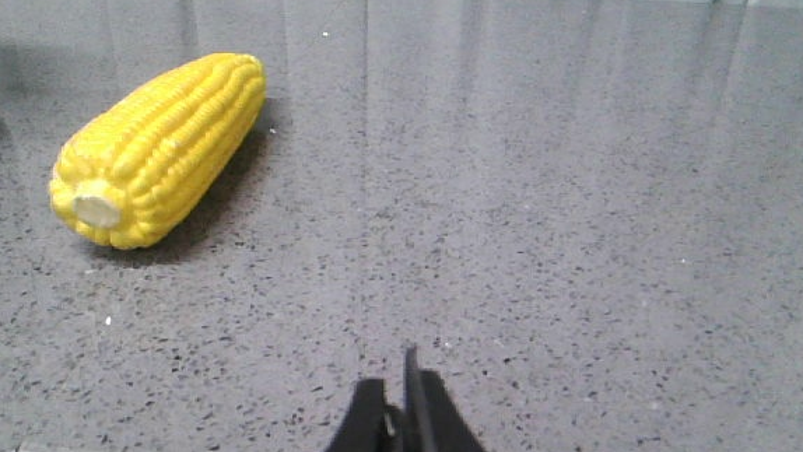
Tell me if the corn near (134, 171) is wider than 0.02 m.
yes
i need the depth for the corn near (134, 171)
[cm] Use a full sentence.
From where the picture was taken, the corn near (134, 171) is about 25.2 cm away.
